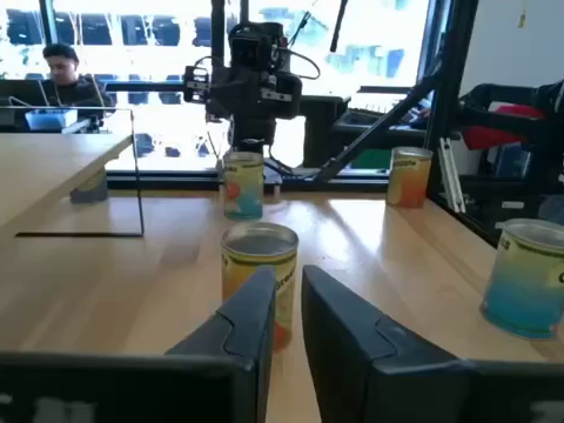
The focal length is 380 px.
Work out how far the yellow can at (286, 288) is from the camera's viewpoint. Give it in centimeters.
31.5 centimeters
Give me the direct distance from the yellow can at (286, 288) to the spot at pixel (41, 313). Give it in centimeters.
25.8 centimeters
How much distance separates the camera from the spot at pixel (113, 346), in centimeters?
33.4 centimeters
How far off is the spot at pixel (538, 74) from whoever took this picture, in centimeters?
274.7 centimeters
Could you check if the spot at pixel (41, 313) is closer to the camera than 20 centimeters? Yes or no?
no
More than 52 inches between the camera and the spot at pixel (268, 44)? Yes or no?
no
